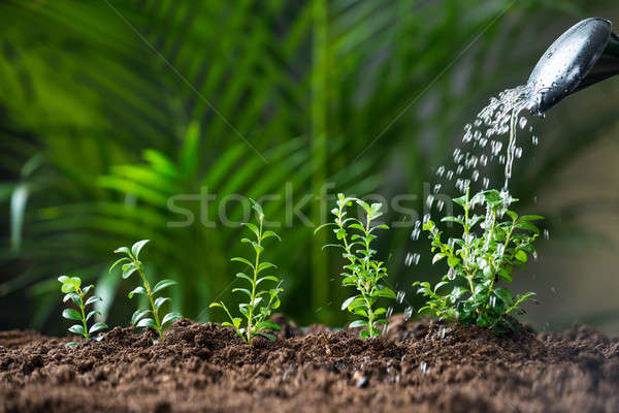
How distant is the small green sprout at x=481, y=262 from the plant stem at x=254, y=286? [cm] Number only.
22.6
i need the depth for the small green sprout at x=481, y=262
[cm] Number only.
83.6
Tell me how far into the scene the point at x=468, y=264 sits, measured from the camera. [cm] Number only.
84.9
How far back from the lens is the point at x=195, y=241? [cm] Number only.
128.6
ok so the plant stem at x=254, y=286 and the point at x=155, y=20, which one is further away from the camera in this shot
point at x=155, y=20
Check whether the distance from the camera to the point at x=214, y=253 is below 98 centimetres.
no
